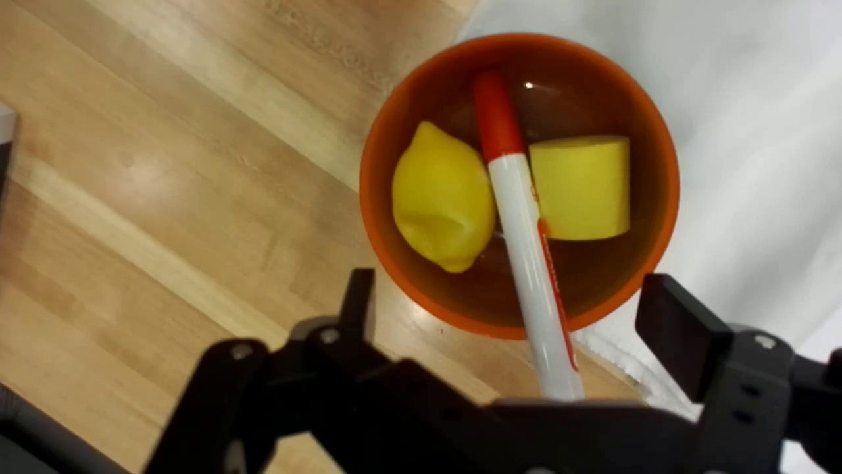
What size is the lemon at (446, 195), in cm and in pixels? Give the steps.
True span ≈ 5.0 cm
Endpoints: (414, 249), (474, 149)
Apparent span = √((474 - 414)² + (249 - 149)²) = 117 px
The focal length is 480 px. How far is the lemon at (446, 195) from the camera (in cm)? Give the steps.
Depth = focal length · true span / apparent span = 480 · 5.0 / 117 = 20.5 cm
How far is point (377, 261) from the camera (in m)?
0.276
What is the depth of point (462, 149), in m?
0.199
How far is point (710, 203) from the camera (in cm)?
22.6
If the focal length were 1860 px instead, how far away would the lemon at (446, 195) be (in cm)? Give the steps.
Depth = focal length · true span / apparent span = 1860 · 5.0 / 117 = 79.5 cm
